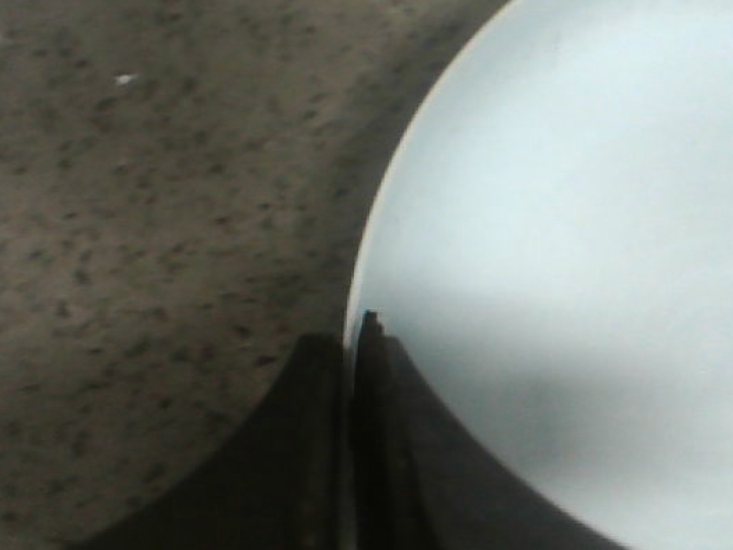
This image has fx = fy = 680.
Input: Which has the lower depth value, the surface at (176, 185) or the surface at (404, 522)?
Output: the surface at (404, 522)
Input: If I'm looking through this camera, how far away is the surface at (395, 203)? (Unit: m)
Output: approximately 0.141 m
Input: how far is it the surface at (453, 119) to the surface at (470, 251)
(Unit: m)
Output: approximately 0.028 m
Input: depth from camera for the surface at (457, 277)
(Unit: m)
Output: approximately 0.145 m
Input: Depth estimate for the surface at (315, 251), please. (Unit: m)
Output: approximately 0.139 m
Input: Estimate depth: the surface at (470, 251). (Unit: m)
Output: approximately 0.146 m
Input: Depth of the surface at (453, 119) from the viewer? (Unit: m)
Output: approximately 0.143 m
